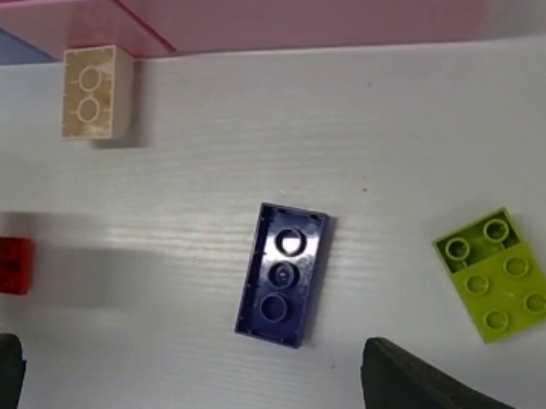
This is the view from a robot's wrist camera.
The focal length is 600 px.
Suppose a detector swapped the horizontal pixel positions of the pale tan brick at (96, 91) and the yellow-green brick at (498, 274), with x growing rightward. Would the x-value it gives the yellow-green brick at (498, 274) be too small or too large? Too small.
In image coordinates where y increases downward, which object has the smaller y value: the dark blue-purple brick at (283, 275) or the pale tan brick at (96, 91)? The pale tan brick.
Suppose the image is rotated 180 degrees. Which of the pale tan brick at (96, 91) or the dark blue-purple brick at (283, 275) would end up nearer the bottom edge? The pale tan brick.
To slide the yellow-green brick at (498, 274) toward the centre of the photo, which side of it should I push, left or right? Right.
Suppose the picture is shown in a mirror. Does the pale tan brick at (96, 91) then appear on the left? No.
